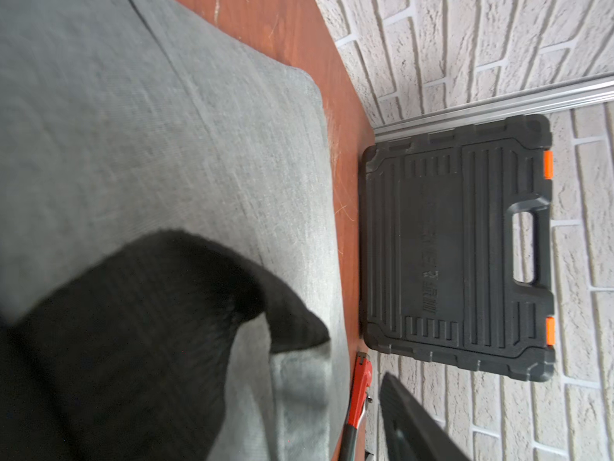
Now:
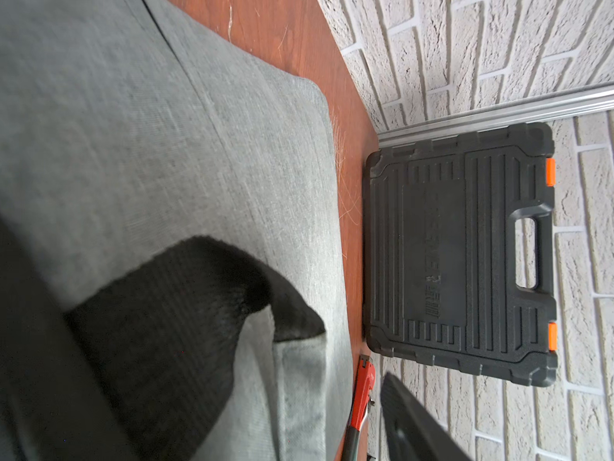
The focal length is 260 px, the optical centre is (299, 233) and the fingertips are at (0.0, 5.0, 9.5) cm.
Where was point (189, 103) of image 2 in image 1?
[169, 85]
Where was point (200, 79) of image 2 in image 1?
[182, 60]
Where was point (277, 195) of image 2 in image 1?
[271, 188]
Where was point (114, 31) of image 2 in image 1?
[77, 2]
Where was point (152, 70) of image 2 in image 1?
[124, 47]
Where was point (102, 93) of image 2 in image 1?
[60, 69]
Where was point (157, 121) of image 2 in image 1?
[131, 104]
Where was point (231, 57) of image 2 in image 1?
[216, 42]
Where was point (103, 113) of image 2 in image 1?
[62, 92]
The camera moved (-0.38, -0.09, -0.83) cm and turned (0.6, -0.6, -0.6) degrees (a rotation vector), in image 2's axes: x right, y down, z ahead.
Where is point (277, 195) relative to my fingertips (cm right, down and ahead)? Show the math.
Same point in image 1: (271, 188)
Lens distortion: small
Without the rotation = (271, 188) rotated by (-0.6, 0.6, 0.6) degrees = (274, 191)
Disparity in y = 191 − 195 = -4 px, too small to triangulate
Depth ≈ 18.5 cm
Right of the camera = (x − centre x) × depth / focal length = (277 − 299) × 18.5 / 260 = -1.6 cm
Down from the camera = (y − centre y) × depth / focal length = (195 − 233) × 18.5 / 260 = -2.7 cm
Offset = (right, down, depth) − fingertips = (-1.6, -2.7, 18.5) − (0.0, 5.0, 9.5) = (-1.6, -7.7, 9.0) cm
Between the fingers? no
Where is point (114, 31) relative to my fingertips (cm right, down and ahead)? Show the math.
Same point in image 1: (77, 2)
Lens distortion: small
Without the rotation = (77, 2) rotated by (-0.6, 0.6, 0.6) degrees = (86, 7)
Disparity in x = 86 − 114 = -28 px
Pixels from centre = 86 − 299 = -213 px
Depth = (focal length × move right − pixels from centre × move ahead) / disparity = (260 × (-0.38) − (-213) × (-0.83)) / (-28) = (-98.8 − 176.79) / (-28) = -275.59 / (-28) = 9.8 cm
Right of the camera ≈ -7.0 cm
Down from the camera ≈ -7.2 cm
Offset = (right, down, depth) − fingertips = (-7.0, -7.2, 9.8) − (0.0, 5.0, 9.5) = (-7.0, -12.2, 0.3) cm
Between the fingers? no
